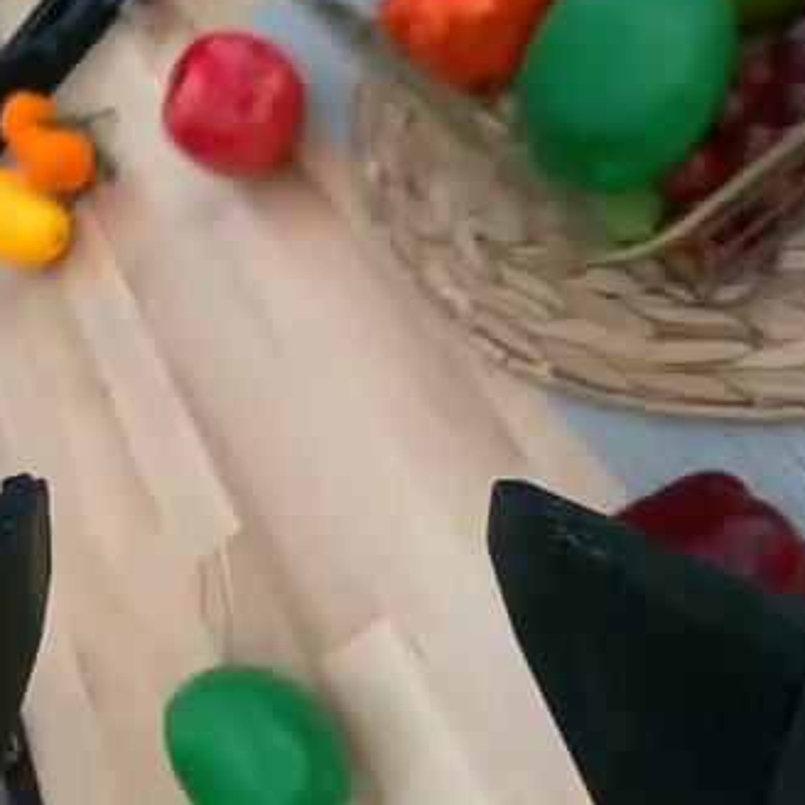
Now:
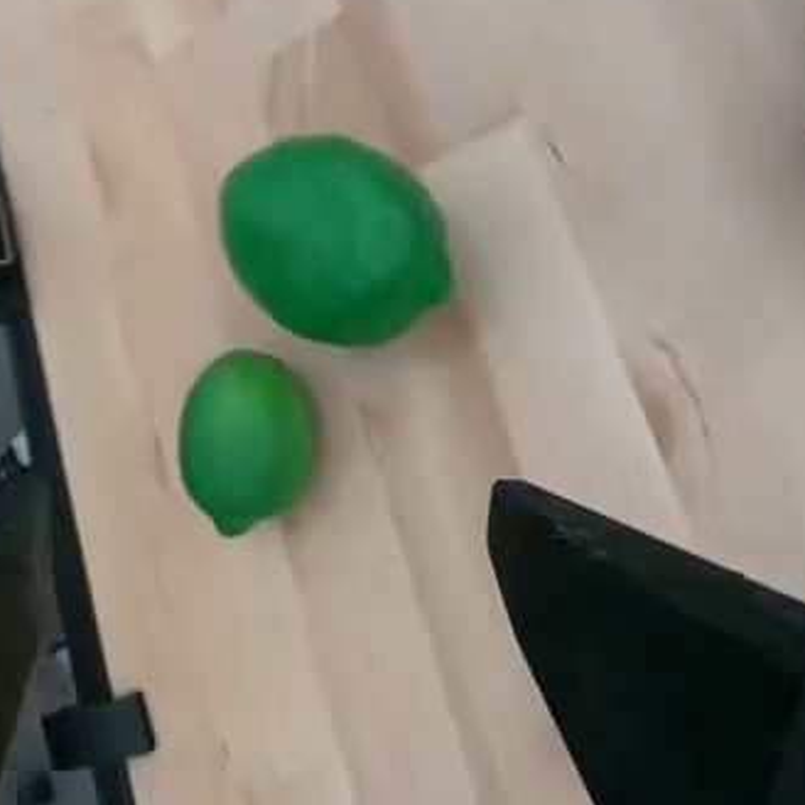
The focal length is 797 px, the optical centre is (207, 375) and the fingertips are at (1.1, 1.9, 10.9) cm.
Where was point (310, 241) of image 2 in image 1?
[232, 774]
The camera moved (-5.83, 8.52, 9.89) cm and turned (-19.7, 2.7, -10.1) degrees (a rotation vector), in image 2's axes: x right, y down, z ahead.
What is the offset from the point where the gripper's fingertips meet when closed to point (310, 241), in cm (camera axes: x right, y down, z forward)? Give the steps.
Match in image 1: (232, 774)
Lens distortion: small
With the camera's turn undone = (232, 774) rotated by (19.7, -2.7, 10.1) degrees = (153, 468)
Parallax in y = 468 - 241 = 227 px
Pixels from centre = 468 - 375 = 93 px
Depth = (focal length × move down - pixels from centre × move ahead) / parallax = (797 × 8.52 - 93 × 9.89) / 227 = (6790.44 - 919.77) / 227 = 5870.67 / 227 = 25.9 cm
Right of the camera = (x - centre x) × depth / focal length = (310 - 207) × 25.9 / 797 = 3.3 cm
Down from the camera = (y - centre y) × depth / focal length = (241 - 375) × 25.9 / 797 = -4.4 cm
Offset = (right, down, depth) - fingertips = (3.3, -4.4, 25.9) - (1.1, 1.9, 10.9) = (2.2, -6.3, 15.0) cm
If I closed now, would that point be between the fingertips? no
